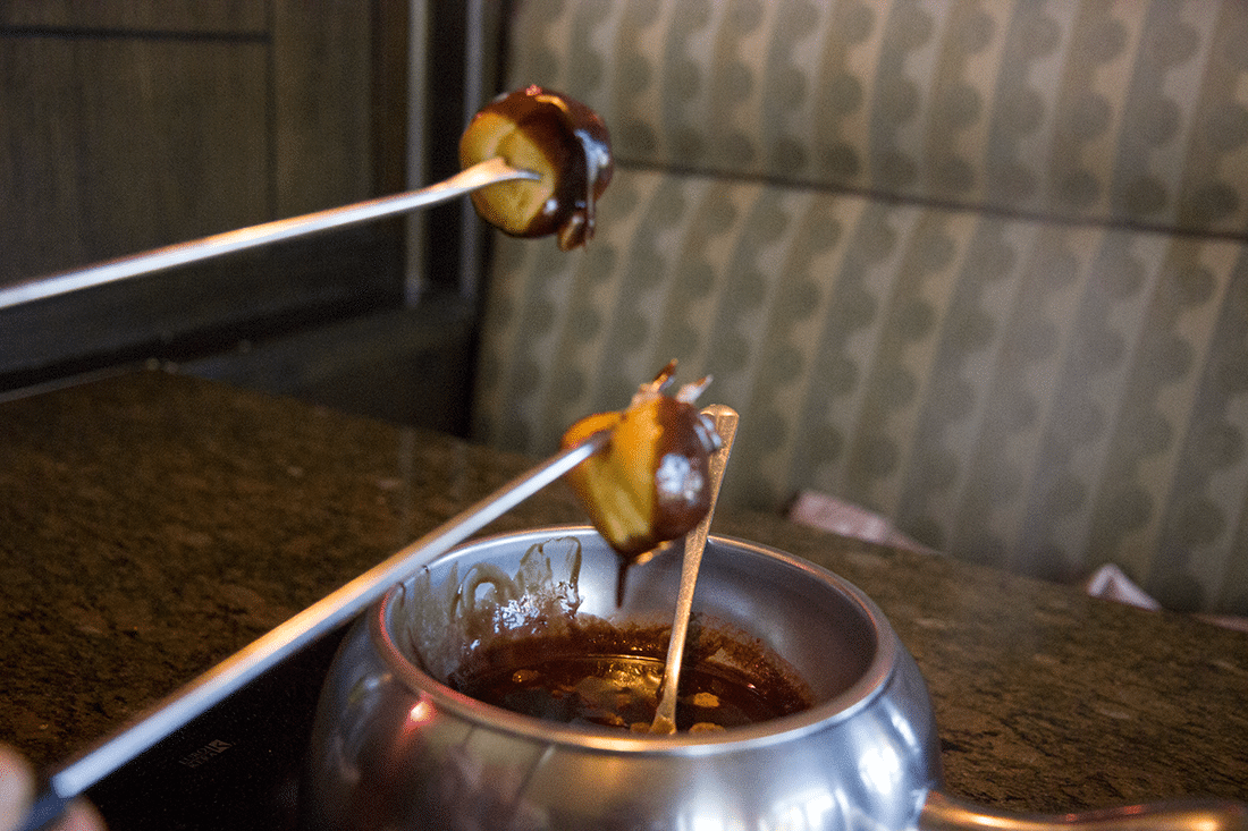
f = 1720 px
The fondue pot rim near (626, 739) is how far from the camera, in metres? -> The camera is 0.468 metres from the fondue pot rim near (626, 739).
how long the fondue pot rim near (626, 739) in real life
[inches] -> My estimate is 5.7 inches.
